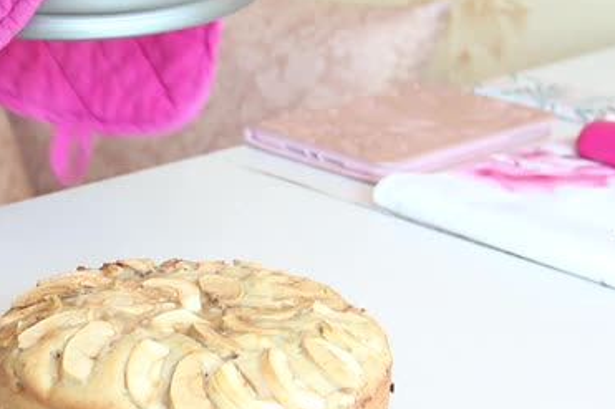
Tell me which of the baked cake located at (189, 380) and the pink book located at (401, 129) is more distant from the lens.
(A) the baked cake
(B) the pink book
B
I'd like to know which is nearer the camera: the surface at (481, 125) or the surface at (496, 322).
(A) the surface at (481, 125)
(B) the surface at (496, 322)
B
what depth is the surface at (50, 247) at
(A) 162 centimetres
(B) 317 centimetres
(C) 82 centimetres
A
Tell me the distance between the pink book located at (401, 129) and the surface at (481, 125).
(A) 7 centimetres
(B) 4 centimetres
A
the depth at the surface at (430, 154)?
(A) 100 centimetres
(B) 176 centimetres
(C) 57 centimetres
B
